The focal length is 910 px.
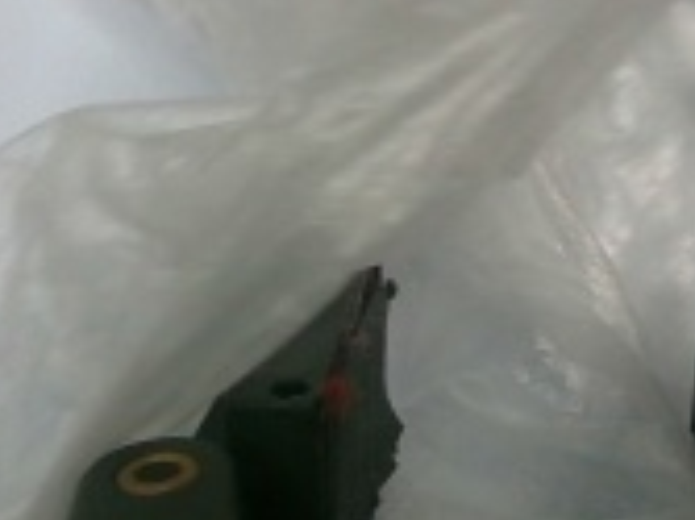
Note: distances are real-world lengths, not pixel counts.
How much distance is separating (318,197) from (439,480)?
0.038 m

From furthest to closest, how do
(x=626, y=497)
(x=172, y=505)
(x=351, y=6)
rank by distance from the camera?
(x=351, y=6) > (x=626, y=497) > (x=172, y=505)

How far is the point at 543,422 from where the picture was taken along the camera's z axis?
10.6 centimetres

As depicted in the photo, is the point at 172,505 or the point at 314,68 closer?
the point at 172,505

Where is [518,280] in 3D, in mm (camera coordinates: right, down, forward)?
(21, 3, 111)

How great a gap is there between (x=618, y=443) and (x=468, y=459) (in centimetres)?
1.8

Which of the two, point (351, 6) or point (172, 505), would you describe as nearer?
point (172, 505)

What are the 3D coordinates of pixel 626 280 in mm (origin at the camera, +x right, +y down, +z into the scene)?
(35, 3, 109)

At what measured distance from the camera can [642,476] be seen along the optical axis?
10.1cm

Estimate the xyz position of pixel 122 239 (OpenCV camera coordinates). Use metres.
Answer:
(-0.027, -0.002, 0.115)

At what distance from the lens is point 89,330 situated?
0.368 ft

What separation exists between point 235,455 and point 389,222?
0.047m

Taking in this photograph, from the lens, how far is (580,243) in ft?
0.368

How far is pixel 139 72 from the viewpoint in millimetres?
140

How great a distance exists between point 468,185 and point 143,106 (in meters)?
0.045

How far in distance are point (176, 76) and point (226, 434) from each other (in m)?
0.071

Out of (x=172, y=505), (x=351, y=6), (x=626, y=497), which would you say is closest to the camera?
(x=172, y=505)

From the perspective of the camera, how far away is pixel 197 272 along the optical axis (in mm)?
114

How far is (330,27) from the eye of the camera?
122 millimetres

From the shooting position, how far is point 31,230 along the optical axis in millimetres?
117

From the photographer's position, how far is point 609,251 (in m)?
0.111

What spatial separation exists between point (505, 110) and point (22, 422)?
7.0 cm

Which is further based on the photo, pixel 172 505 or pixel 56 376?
pixel 56 376
